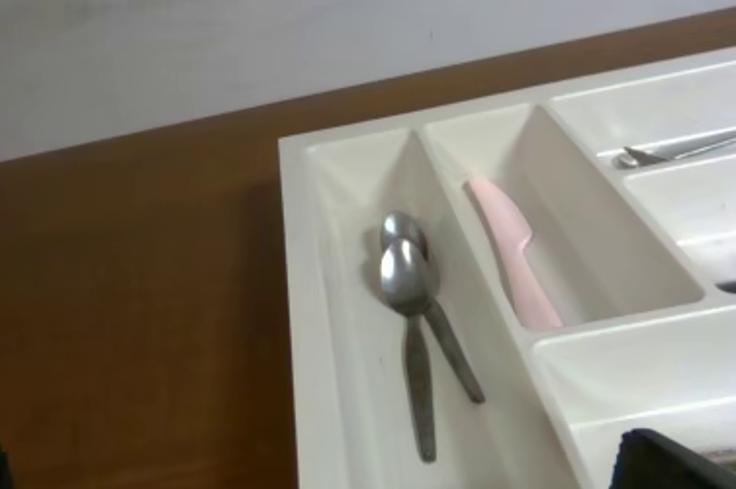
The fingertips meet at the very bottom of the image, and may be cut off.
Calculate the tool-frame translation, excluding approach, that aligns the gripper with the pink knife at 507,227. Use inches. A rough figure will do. 5 in to the right / 4 in down
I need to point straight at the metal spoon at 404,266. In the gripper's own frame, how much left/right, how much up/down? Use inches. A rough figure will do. 2 in to the right / 4 in down
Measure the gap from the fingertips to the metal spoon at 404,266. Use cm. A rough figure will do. Roughly 27 cm
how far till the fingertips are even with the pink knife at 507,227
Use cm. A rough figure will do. Roughly 28 cm
